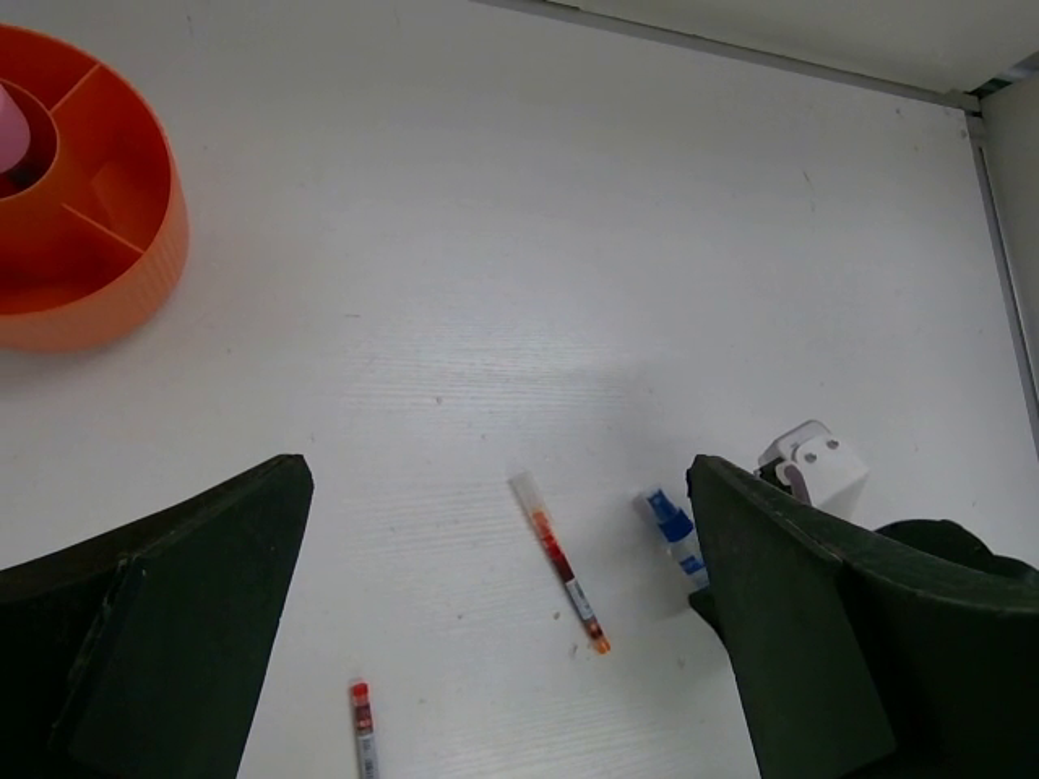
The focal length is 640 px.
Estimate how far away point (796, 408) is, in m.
0.559
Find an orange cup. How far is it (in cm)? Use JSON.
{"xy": [94, 226], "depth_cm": 30.1}
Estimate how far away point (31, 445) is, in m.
0.357
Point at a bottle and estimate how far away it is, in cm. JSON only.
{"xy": [676, 526], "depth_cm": 47.0}
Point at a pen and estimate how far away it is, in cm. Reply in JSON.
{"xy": [525, 487], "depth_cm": 45.6}
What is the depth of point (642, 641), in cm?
46.7
